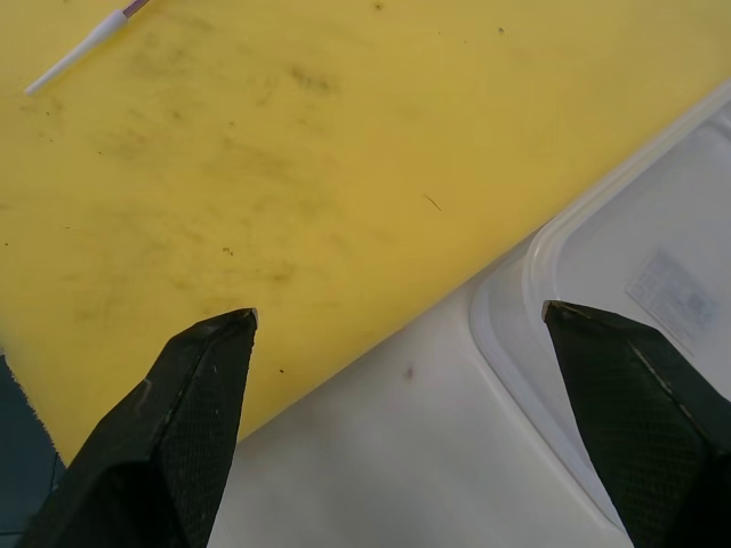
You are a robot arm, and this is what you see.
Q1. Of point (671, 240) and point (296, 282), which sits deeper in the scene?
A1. It's point (671, 240).

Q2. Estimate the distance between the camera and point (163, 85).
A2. Looks like 164 millimetres.

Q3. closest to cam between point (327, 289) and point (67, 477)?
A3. It's point (67, 477).

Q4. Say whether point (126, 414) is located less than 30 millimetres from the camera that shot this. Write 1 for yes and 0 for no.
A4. 0

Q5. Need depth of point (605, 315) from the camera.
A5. 85 millimetres, roughly.

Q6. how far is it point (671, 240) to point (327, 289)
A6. They're about 175 millimetres apart.

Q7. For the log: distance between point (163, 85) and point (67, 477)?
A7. Straight line: 148 millimetres.

